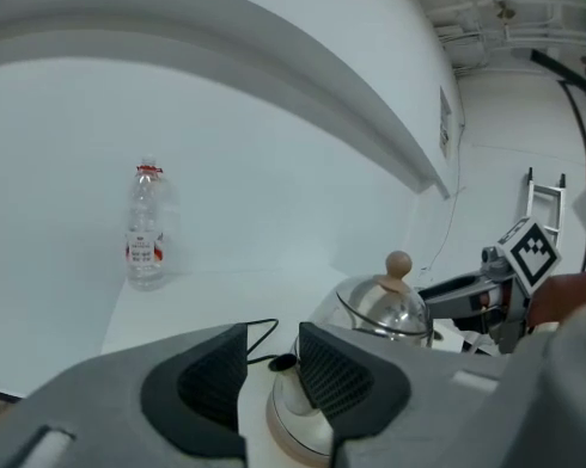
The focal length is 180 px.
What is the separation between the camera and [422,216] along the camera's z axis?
1.217 metres

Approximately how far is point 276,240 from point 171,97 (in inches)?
19.90

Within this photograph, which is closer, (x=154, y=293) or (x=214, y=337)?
(x=214, y=337)

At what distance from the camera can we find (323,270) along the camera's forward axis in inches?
28.67

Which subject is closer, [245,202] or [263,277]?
[245,202]

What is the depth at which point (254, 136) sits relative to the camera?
1.504ft

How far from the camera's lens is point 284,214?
588mm

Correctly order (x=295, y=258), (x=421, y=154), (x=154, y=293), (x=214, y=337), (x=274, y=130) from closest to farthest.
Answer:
(x=214, y=337), (x=154, y=293), (x=274, y=130), (x=295, y=258), (x=421, y=154)

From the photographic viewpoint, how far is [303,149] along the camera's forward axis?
1.831 feet

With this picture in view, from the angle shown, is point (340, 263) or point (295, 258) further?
point (340, 263)

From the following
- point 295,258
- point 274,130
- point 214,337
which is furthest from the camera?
point 295,258

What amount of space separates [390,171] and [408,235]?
2.055 feet

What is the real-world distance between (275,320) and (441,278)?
173.8 centimetres

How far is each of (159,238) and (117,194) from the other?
0.499 ft

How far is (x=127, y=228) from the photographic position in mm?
306

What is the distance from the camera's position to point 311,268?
2.352 feet

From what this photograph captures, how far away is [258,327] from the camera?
33.7 cm

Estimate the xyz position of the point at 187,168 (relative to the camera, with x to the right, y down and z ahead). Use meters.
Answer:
(-0.257, -0.163, 0.387)

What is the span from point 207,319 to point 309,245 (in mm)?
457

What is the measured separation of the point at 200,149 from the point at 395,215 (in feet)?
3.551

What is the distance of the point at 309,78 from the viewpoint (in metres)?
0.478

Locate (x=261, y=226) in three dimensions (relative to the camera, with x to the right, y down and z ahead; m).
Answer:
(-0.098, -0.025, 0.552)

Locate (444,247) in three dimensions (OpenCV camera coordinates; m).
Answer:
(1.383, 0.114, 1.407)
